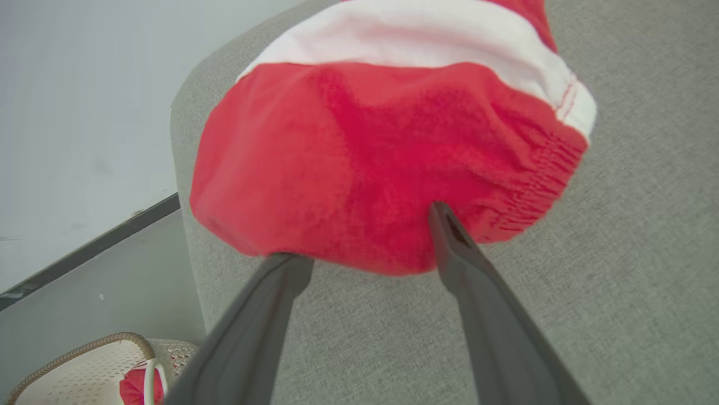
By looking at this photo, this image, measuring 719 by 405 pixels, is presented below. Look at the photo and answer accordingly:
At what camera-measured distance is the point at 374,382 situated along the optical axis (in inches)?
5.49

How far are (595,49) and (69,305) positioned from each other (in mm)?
955

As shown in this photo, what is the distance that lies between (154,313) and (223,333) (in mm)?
636

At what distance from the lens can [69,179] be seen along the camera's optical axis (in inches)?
20.04

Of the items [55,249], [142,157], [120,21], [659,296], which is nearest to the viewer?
[659,296]

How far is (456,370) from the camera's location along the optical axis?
0.134 m

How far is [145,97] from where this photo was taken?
432mm

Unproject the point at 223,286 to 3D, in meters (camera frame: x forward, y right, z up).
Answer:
(0.155, -0.077, -0.048)

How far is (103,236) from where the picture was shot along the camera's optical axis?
0.617 meters

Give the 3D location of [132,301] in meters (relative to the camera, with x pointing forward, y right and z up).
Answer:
(0.551, -0.468, -0.207)

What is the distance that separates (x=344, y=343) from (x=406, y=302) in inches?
1.58

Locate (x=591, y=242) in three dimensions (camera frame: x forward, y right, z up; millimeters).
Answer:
(142, 119, -22)

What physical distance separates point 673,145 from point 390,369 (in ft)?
0.650

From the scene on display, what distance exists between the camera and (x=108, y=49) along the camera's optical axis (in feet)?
1.149

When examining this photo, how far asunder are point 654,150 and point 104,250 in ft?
2.892

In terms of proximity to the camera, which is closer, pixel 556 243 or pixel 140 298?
pixel 556 243

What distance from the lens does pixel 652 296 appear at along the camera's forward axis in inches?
5.06

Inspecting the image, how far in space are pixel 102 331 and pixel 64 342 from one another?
0.364 feet

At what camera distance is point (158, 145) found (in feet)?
1.738

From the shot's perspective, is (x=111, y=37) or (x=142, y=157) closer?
(x=111, y=37)

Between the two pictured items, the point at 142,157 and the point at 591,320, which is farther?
the point at 142,157

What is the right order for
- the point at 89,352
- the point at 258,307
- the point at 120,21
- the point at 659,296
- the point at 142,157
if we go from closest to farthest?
the point at 258,307, the point at 659,296, the point at 120,21, the point at 89,352, the point at 142,157

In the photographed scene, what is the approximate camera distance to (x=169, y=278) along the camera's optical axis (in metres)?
0.550
